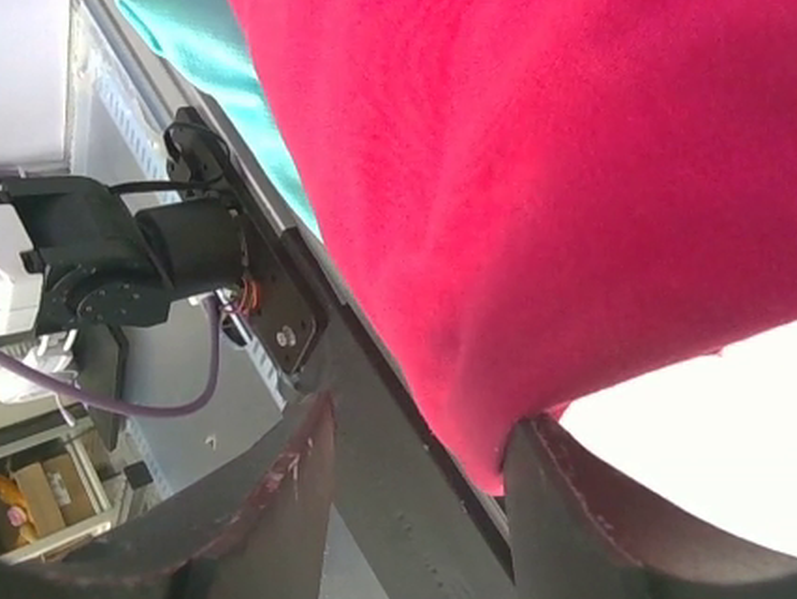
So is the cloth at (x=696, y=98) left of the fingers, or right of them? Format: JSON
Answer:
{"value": "right"}
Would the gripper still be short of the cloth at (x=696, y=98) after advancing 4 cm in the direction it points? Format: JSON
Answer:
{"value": false}
